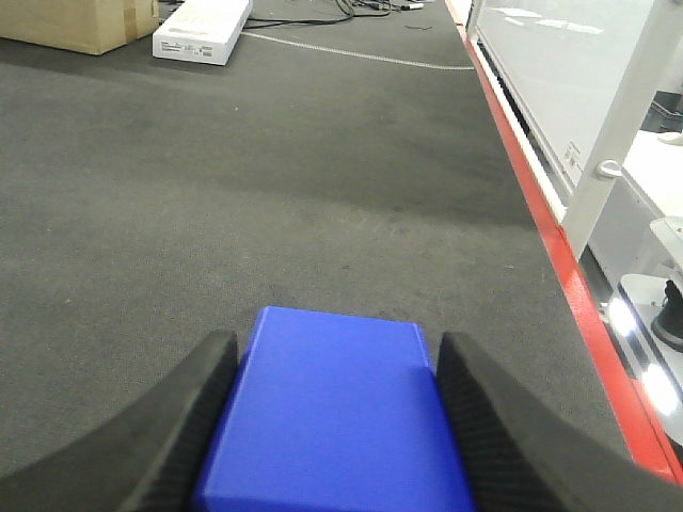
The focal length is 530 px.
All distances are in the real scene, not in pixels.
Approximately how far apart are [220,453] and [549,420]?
2.10 inches

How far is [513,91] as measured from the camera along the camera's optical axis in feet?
3.599

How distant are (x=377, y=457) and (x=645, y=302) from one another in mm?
1509

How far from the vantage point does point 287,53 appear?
3.944 feet

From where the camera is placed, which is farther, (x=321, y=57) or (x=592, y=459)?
(x=321, y=57)

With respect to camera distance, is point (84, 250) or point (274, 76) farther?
point (274, 76)

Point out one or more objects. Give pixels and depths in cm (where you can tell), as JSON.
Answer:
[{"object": "conveyor", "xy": [266, 202], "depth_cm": 64.1}, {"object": "bright blue boxy block", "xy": [336, 416]}]

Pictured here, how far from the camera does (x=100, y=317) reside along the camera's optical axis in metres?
0.444

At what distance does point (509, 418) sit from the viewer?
0.084 metres

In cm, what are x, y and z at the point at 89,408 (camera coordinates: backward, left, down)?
(-37.1, 17.4, 11.8)

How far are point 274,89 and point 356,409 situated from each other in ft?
3.127

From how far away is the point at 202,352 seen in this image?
107mm

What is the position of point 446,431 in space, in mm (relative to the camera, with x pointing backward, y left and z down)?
(-101, -20, 37)

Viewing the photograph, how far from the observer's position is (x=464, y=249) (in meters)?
0.609

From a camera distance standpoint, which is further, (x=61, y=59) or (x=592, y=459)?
(x=61, y=59)

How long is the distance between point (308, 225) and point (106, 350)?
0.262 meters

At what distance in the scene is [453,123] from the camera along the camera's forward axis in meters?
0.958

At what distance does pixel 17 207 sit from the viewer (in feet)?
1.842
